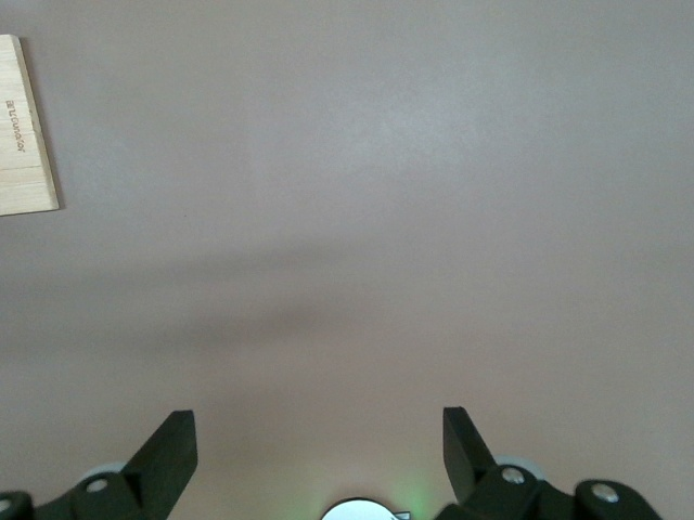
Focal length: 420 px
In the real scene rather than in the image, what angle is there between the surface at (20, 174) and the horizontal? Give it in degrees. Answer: 3
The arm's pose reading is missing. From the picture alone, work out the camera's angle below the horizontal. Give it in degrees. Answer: 79
